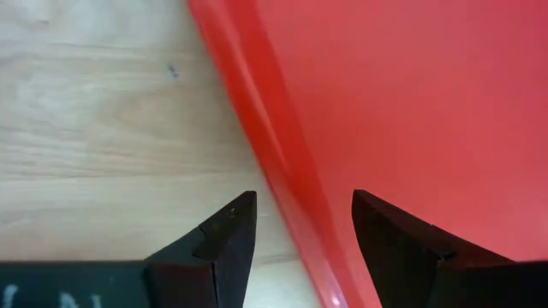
From the wrist cam's point of view, where is the red tray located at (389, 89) relative to the gripper's aim, horizontally and vertically? Answer: right by 1.6 inches, up by 1.6 inches
How far does the hand have to reach forward to get level with the red tray? Answer: ~1.2 inches
